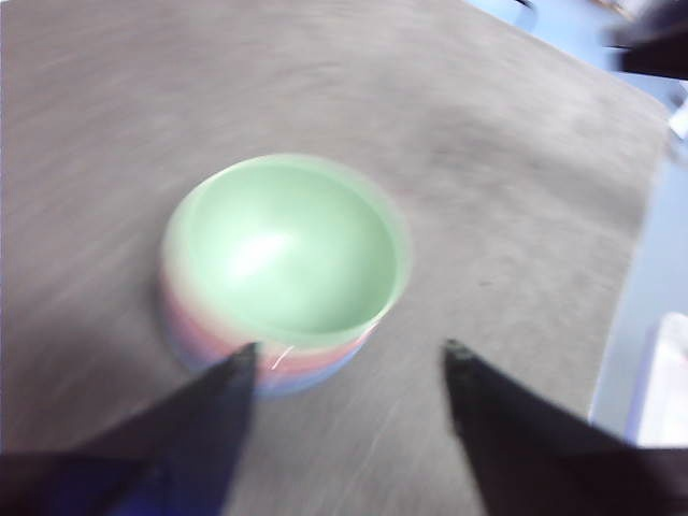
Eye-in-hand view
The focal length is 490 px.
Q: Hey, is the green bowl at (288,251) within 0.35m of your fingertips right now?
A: Yes
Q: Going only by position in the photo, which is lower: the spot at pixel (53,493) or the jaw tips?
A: The spot at pixel (53,493)
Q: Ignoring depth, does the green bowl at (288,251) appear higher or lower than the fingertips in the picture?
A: Higher
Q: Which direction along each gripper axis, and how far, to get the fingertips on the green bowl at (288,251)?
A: Left by 0.043m / down by 0.039m / forward by 0.197m
